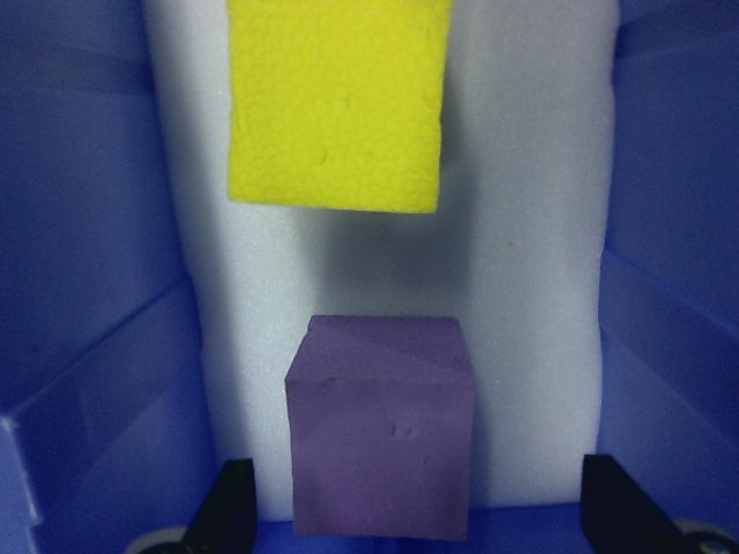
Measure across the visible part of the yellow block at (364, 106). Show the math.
Real size ≈ 5.8 cm
Edges: (231, 106), (441, 106)
Apparent size = 441 - 231 = 210 px
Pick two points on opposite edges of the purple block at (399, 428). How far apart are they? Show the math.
Real size ≈ 5.8 cm
Edges: (290, 427), (473, 429)
Apparent size = √((473 - 290)² + (429 - 427)²) = 183 px
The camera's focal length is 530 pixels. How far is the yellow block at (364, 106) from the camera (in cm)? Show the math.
Distance = focal length · real size / apparent size = 530 · 5.8 / 210 = 14.6 cm
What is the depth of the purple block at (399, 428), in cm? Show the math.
Distance = focal length · real size / apparent size = 530 · 5.8 / 183 = 16.8 cm
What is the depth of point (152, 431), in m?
0.20
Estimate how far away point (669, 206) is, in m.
0.17
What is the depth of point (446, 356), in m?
0.19
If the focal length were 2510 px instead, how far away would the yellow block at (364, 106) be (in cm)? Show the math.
Distance = focal length · real size / apparent size = 2510 · 5.8 / 210 = 69.3 cm
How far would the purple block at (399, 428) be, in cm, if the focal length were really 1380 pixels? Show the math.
Distance = focal length · real size / apparent size = 1380 · 5.8 / 183 = 43.7 cm
